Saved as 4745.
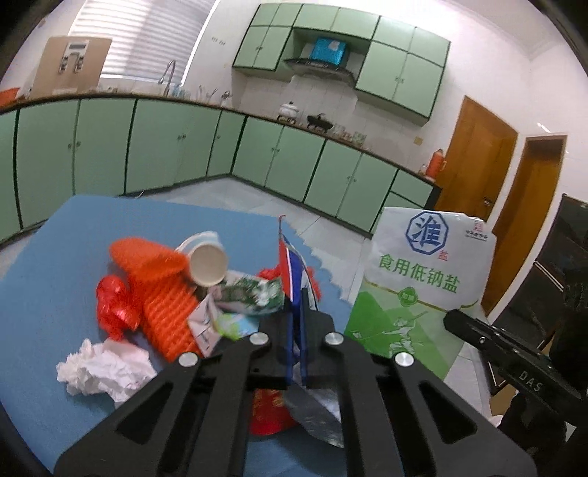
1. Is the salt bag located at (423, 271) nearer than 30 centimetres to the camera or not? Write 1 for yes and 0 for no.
1
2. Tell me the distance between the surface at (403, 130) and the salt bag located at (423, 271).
260 centimetres.
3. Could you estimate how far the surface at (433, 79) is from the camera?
146 centimetres.
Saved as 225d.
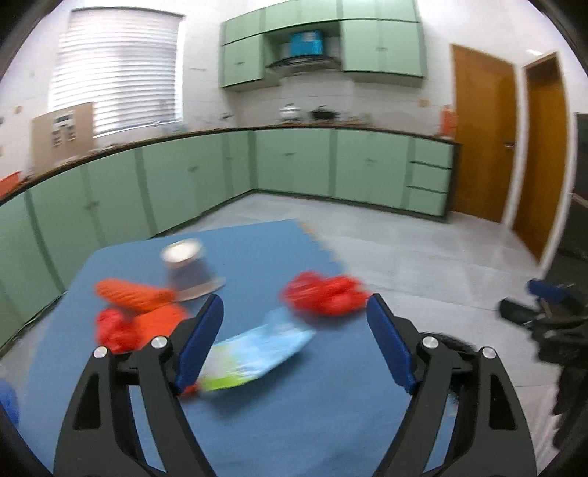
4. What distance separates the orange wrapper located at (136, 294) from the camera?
22 centimetres.
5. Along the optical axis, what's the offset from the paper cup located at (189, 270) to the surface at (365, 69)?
132 centimetres.
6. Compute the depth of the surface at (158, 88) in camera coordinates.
153 centimetres.
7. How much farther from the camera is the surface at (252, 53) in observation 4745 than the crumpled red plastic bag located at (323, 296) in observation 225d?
171 centimetres.
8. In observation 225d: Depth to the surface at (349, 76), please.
182 centimetres.
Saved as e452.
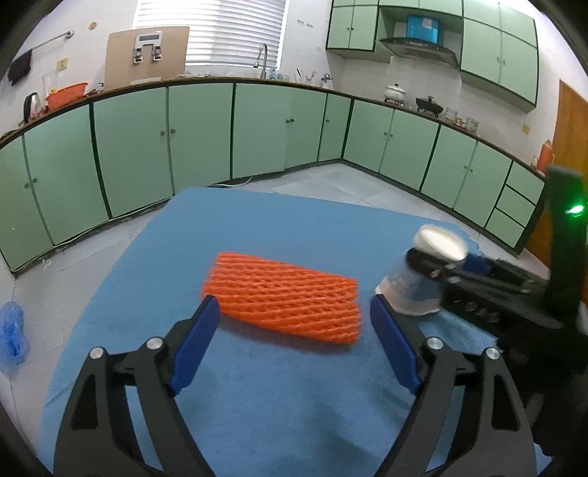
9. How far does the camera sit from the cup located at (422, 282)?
16 centimetres.
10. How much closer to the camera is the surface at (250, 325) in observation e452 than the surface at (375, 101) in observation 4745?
174 centimetres.
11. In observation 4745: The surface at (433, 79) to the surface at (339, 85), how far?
113 centimetres.
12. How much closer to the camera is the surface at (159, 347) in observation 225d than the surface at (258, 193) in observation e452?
31 centimetres.
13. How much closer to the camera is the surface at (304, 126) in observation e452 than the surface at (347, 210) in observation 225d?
35 centimetres.
